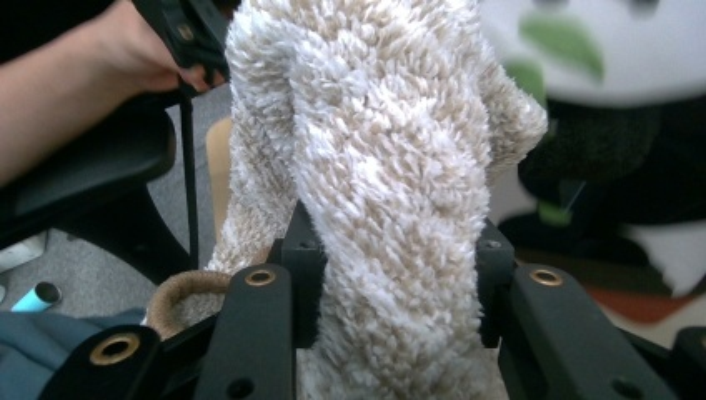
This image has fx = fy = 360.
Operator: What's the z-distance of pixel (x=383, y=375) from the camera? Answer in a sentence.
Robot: Along the camera's viewing axis, pixel (x=383, y=375) is 7.1 centimetres out.
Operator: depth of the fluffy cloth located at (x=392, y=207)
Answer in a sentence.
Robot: Seen from the camera, the fluffy cloth located at (x=392, y=207) lies at a depth of 7.2 centimetres.
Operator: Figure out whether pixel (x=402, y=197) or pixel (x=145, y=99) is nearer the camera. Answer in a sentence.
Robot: Checking pixel (x=145, y=99) against pixel (x=402, y=197), the one with less depth is pixel (x=402, y=197).
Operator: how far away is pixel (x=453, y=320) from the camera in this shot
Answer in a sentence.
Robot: The range from the camera to pixel (x=453, y=320) is 7.3 centimetres.
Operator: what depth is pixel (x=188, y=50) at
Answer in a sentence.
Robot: Pixel (x=188, y=50) sits 17.2 centimetres from the camera.
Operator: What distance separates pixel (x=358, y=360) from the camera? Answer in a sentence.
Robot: The range from the camera to pixel (x=358, y=360) is 7.2 centimetres.
